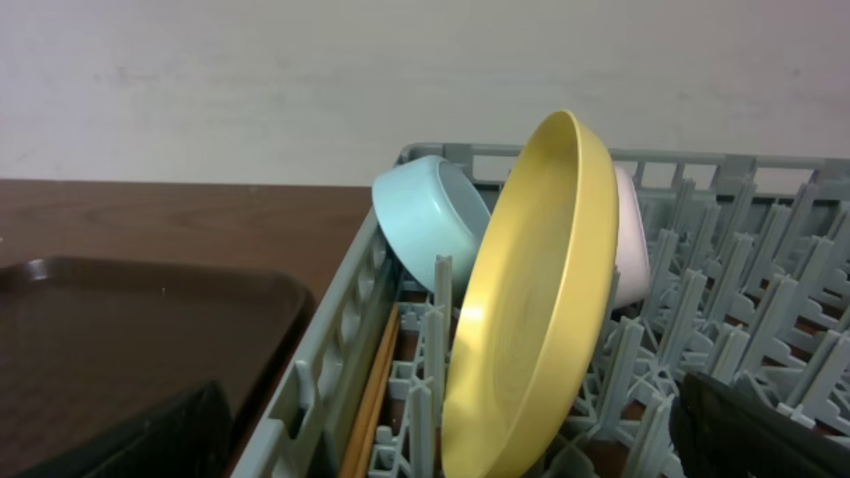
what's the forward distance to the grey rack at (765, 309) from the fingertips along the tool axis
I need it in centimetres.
17.4cm
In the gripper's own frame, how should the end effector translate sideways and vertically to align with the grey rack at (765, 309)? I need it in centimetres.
right 20.4cm / down 8.2cm
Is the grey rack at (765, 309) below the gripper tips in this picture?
no
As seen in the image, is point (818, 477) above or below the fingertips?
below
